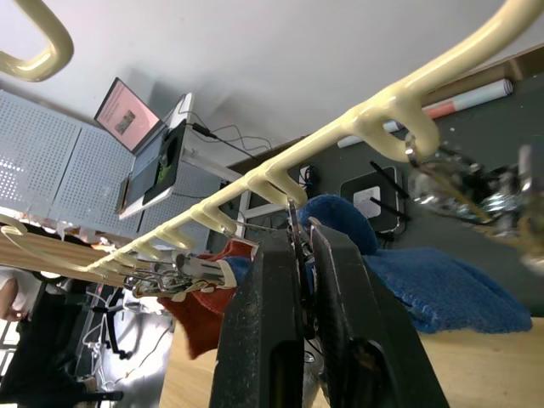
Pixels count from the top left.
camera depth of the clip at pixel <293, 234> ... 9.3 centimeters
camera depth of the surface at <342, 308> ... 6.4 centimeters
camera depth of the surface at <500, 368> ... 24.9 centimeters
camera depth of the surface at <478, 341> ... 26.4 centimeters
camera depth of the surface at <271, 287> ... 6.9 centimeters
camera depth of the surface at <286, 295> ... 6.7 centimeters
